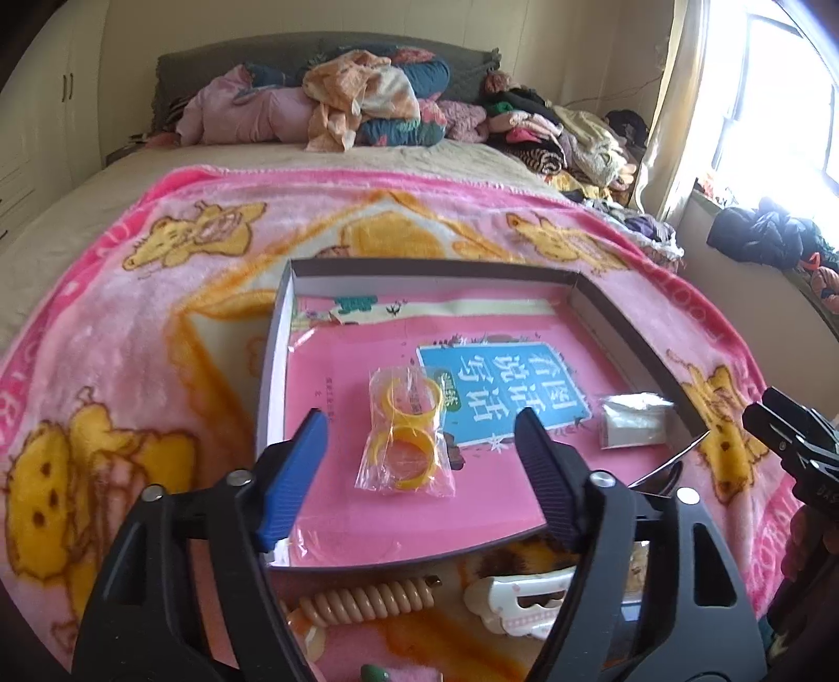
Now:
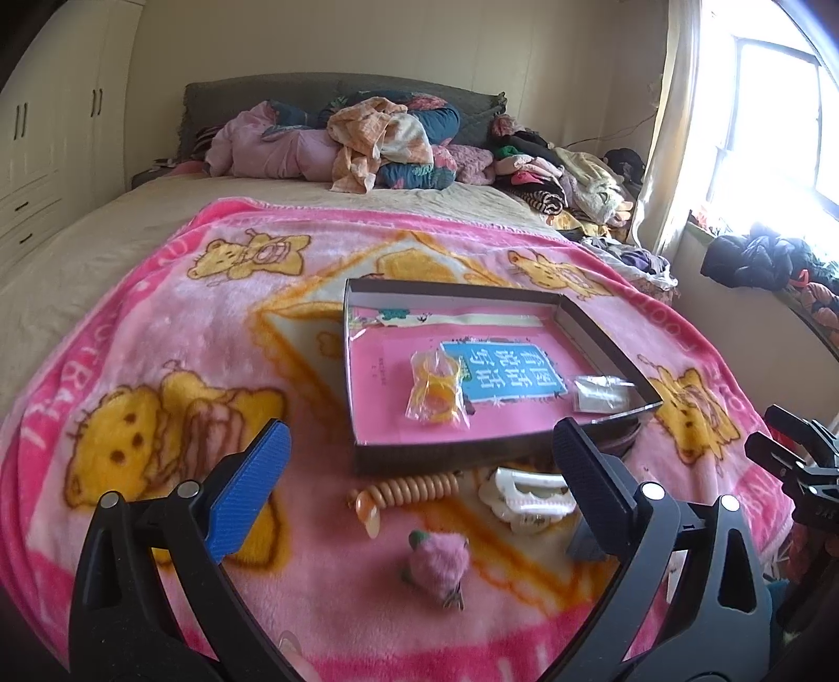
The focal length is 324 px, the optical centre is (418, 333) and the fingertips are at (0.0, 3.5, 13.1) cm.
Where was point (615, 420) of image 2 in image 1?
[663, 469]
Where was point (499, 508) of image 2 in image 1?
[492, 622]
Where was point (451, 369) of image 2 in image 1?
[430, 395]
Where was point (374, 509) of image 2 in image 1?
[312, 629]
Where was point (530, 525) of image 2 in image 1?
[534, 642]
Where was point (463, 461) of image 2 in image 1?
[442, 561]
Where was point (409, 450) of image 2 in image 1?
[351, 570]
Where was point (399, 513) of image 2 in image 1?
[350, 629]
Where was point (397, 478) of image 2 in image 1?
[340, 590]
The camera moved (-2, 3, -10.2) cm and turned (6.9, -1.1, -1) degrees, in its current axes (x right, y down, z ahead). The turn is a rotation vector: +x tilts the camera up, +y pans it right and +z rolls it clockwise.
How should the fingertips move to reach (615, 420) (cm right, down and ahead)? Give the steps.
In image 1: (663, 469)
Lens distortion: too large to triangulate
Depth: about 23.0 cm
Right of the camera: about 16.7 cm
Down from the camera: about 7.3 cm
Offset = (right, down, depth) - fingertips = (16.7, 7.3, 23.0) - (0.0, 3.5, 13.1) = (16.7, 3.8, 9.9) cm
Is that point where the fingertips would close? no
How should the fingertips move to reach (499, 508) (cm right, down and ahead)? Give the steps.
In image 1: (492, 622)
Lens distortion: too large to triangulate
Depth: about 18.3 cm
Right of the camera: about 5.2 cm
Down from the camera: about 11.3 cm
Offset = (right, down, depth) - fingertips = (5.2, 11.3, 18.3) - (0.0, 3.5, 13.1) = (5.2, 7.8, 5.2) cm
Is that point where the fingertips would close? no
